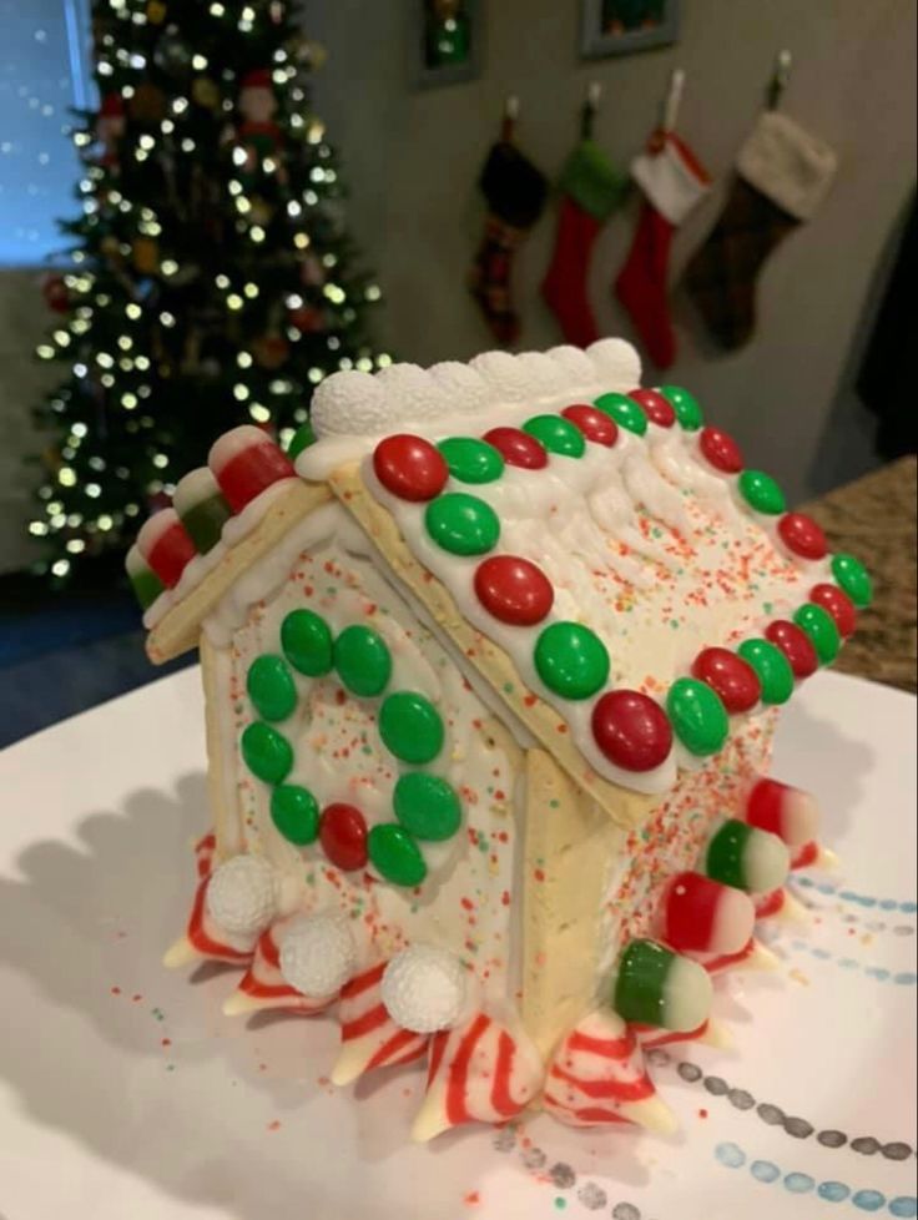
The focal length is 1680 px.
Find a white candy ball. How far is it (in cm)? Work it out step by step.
Location: (424, 988)
Edges: (417, 944), (432, 1033)
Size in the image = √((432 − 417)² + (1033 − 944)²) = 90 px
Physical size ≈ 1.5 cm
Depth = focal length × physical size ÷ size in the image = 1680 × 1.5 ÷ 90 = 28.0 cm
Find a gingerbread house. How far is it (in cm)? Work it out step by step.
Location: (497, 720)
Edges: (478, 358), (515, 1113)
Size in the image = √((515 − 478)² + (1113 − 358)²) = 756 px
Physical size ≈ 12.5 cm
Depth = focal length × physical size ÷ size in the image = 1680 × 12.5 ÷ 756 = 27.8 cm
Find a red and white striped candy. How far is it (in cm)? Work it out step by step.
Location: (477, 1077)
Edges: (412, 1128), (528, 1040)
Size in the image = √((528 − 412)² + (1128 − 1040)²) = 146 px
Physical size ≈ 2.4 cm
Depth = focal length × physical size ÷ size in the image = 1680 × 2.4 ÷ 146 = 27.6 cm
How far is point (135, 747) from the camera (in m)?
0.369
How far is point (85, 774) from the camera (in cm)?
35.7
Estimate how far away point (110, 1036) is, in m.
0.288
